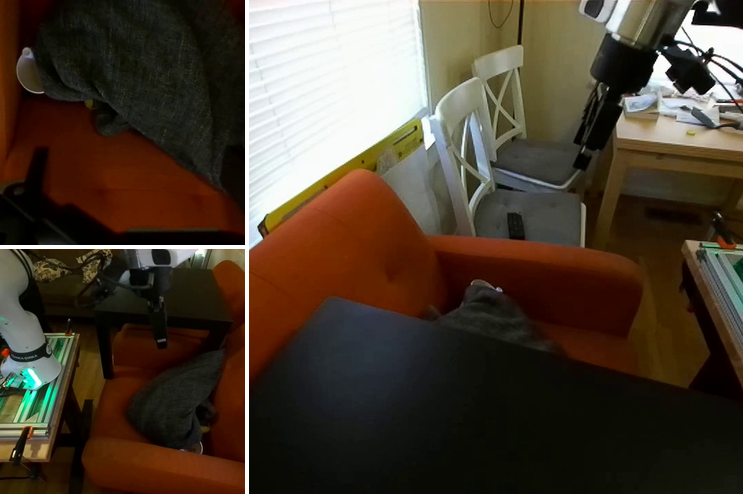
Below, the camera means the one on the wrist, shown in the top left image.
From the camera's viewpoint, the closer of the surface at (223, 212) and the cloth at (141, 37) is the cloth at (141, 37).
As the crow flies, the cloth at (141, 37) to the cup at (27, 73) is 22.6 centimeters.
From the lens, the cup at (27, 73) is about 60.3 centimeters away.
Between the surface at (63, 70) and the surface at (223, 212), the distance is 39.4 centimeters.
